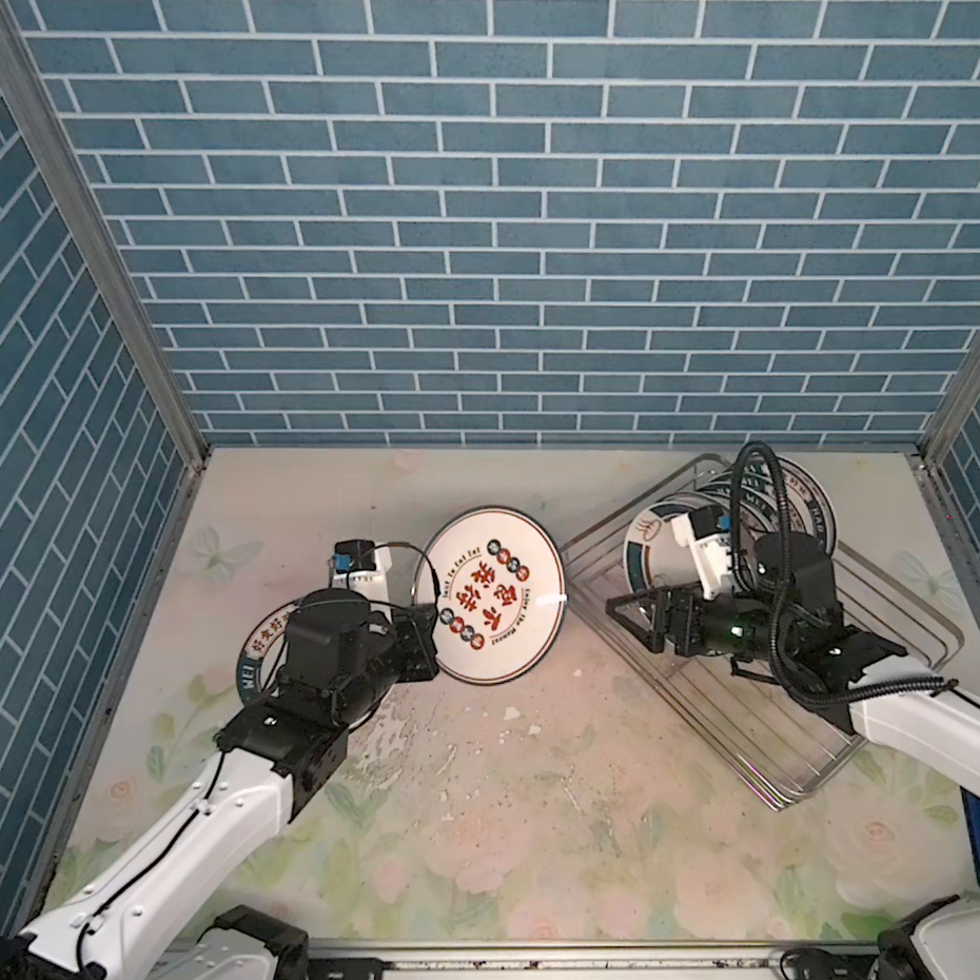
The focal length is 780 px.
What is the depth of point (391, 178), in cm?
93.4
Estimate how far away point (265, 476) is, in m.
1.214
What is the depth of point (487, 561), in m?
0.876
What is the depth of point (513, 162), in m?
0.913
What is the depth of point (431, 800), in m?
0.882
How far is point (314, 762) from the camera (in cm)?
59.5
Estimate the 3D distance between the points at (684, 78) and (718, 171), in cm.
11.6
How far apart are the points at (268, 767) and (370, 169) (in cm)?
69.4
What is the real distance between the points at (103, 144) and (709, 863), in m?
1.065
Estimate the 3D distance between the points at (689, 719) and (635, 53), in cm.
74.2
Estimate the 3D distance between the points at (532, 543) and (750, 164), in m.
0.517
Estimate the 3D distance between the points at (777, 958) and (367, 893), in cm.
42.3
